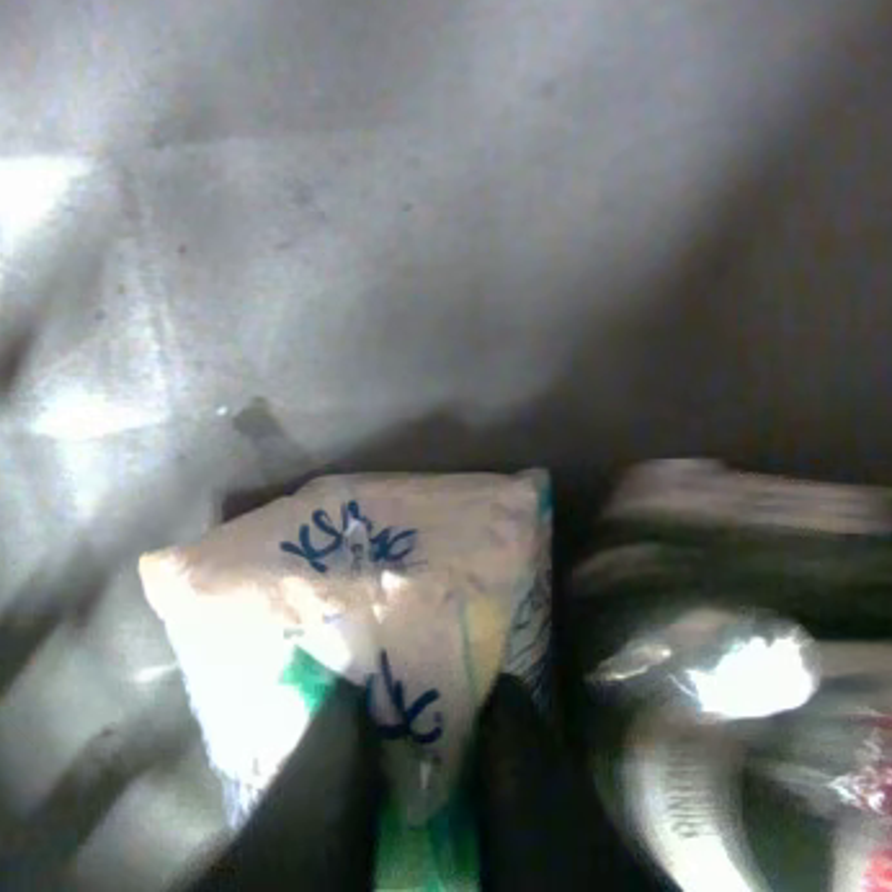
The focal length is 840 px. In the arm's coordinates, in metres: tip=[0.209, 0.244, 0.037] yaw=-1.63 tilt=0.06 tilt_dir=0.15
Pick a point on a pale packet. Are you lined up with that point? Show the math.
Pale packet: pixel (354, 583)
Going straight down, the gripper lands at: (404, 726)
Error right in the image ~ -0.005 m
Error up in the image ~ 0.020 m
Image right, in the arm's axes = (cos(yaw), sin(yaw)) = (cos(-1.63), sin(-1.63)) = (-0.059, -0.998)
Image up, in the arm's axes = (-sin(yaw), cos(yaw)) = (0.998, -0.059)
Move = error right * image right + error up * image up = -0.005 * (-0.059, -0.998) + 0.020 * (0.998, -0.059) = (0.020, 0.004) m
Target = tip + move = (0.209, 0.244) + (0.020, 0.004) = (0.229, 0.248) m
Distance to move = sqrt(0.020**2 + 0.004**2) = 0.02040 m
Lined up (within 0.02 m)? 0.02040 >= 0.02, so no
